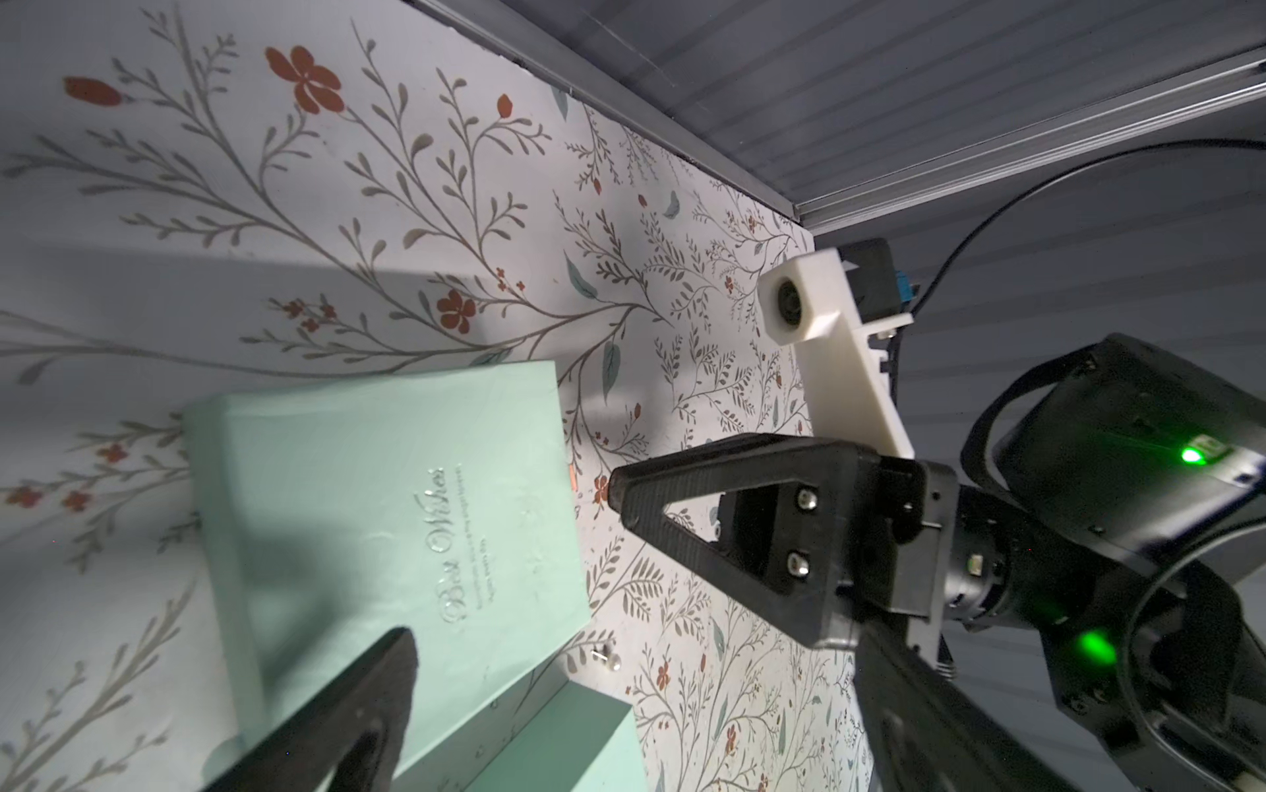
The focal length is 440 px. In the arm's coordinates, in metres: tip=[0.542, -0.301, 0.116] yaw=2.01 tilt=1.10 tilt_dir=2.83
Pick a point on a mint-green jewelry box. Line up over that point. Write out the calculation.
Mint-green jewelry box: pixel (384, 501)
Spot straight below the gripper: (483, 615)
Offset right in the image ≈ -0.031 m
Offset up in the image ≈ 0.029 m
Image right, in the arm's axes = (cos(yaw), sin(yaw)) = (cos(2.01), sin(2.01)) = (-0.425, 0.905)
Image up, in the arm's axes = (-sin(yaw), cos(yaw)) = (-0.905, -0.425)
Move = offset right · image right + offset up · image up = -0.031 · (-0.425, 0.905) + 0.029 · (-0.905, -0.425) = (-0.013, -0.040) m
Goal = tip + move = (0.542, -0.301) + (-0.013, -0.040) = (0.529, -0.341) m
Length of the move = √((-0.013)² + (-0.040)²) = 0.042 m
Lined up before the move (within 0.02 m)? 0.042 ≥ 0.02, so no
